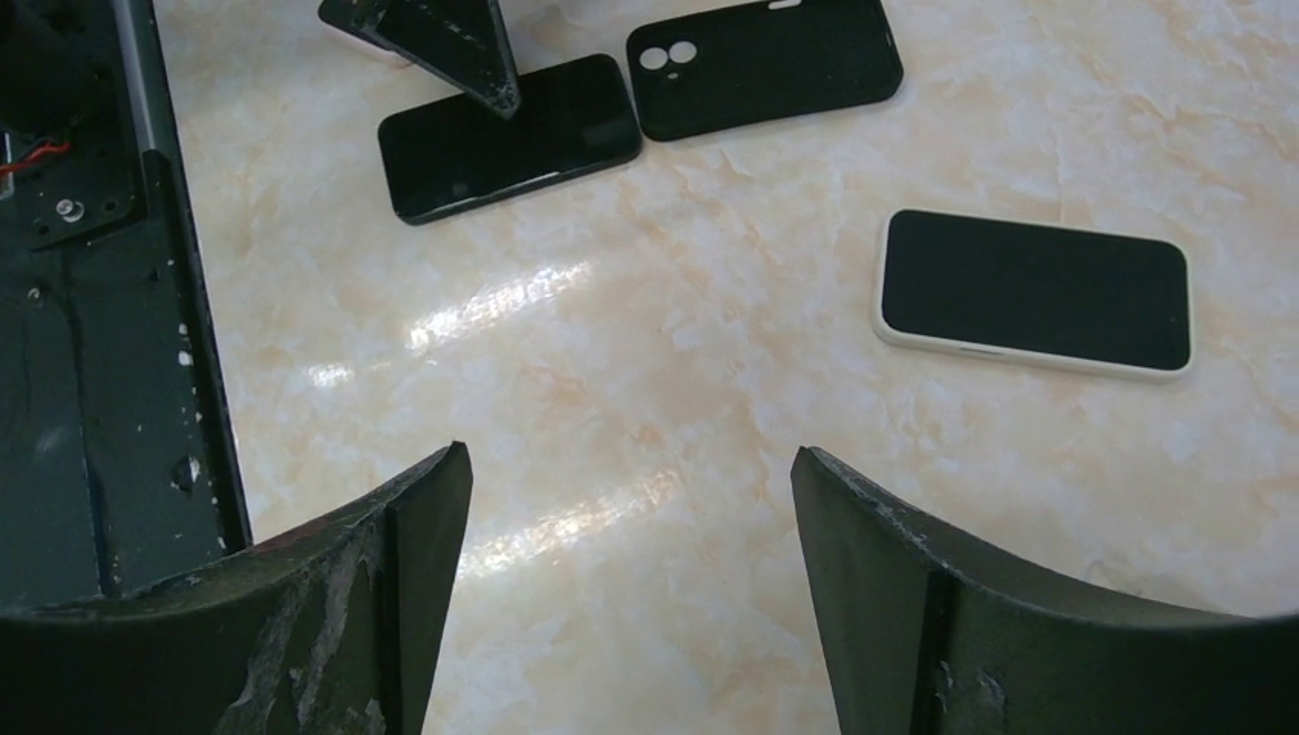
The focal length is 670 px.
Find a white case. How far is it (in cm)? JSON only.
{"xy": [1034, 291], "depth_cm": 32.8}
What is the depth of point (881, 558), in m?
0.097
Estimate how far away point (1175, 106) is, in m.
0.362
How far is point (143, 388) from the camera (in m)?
0.362
